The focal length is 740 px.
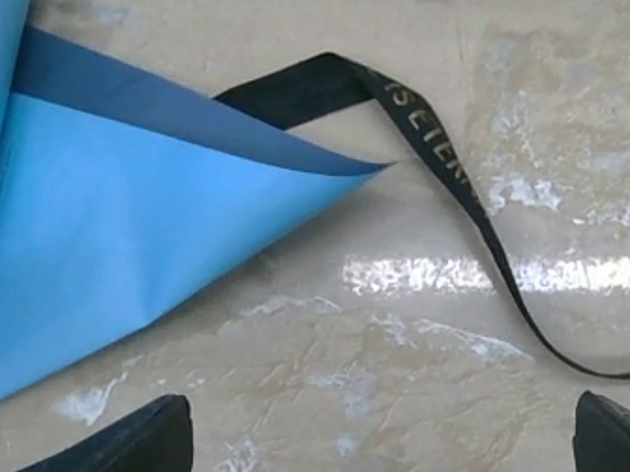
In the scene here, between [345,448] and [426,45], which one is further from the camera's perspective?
[426,45]

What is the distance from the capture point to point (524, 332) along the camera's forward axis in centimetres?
29.1

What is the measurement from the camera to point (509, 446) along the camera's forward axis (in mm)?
283

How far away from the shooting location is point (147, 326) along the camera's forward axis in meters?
0.314

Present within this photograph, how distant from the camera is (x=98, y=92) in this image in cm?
31.8

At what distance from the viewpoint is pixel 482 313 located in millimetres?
295

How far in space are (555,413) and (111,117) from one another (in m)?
0.213

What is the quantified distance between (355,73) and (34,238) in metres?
0.147

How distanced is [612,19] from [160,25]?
0.633 feet

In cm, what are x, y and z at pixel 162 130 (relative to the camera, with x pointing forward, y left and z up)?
(29.4, 5.7, 3.9)

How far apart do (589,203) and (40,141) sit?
0.227 m

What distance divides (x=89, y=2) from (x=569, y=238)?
0.231 m

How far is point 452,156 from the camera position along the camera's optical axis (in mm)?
295

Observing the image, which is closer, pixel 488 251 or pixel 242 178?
pixel 242 178

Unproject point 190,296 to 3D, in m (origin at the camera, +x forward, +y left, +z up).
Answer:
(0.284, 0.047, -0.023)

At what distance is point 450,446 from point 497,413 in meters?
0.023

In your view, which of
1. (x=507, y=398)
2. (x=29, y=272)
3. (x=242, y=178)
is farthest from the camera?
(x=29, y=272)

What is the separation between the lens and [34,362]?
12.01 inches

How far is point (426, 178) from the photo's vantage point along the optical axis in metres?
0.309

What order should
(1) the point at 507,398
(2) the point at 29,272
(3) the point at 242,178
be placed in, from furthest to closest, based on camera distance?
(2) the point at 29,272
(1) the point at 507,398
(3) the point at 242,178

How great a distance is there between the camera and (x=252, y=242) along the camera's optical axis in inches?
10.70

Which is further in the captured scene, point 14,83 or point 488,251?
point 14,83

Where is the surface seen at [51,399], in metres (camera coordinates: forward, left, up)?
(0.314, 0.110, -0.069)
